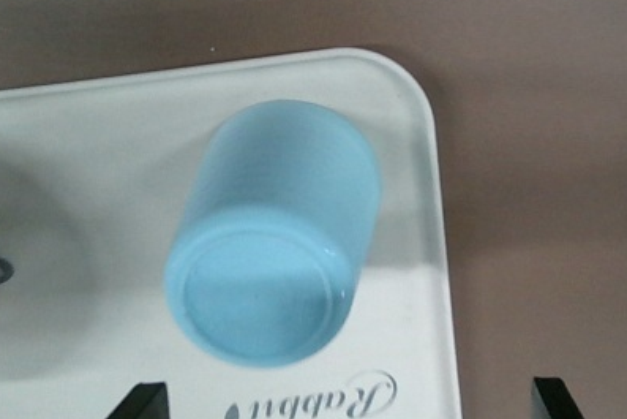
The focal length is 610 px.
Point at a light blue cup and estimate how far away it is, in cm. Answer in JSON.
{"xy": [278, 233], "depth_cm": 17.8}
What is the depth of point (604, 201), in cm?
27.1
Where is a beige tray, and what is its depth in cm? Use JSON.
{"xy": [73, 171], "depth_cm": 25.2}
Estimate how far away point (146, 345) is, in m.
0.283
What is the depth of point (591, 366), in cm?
30.1
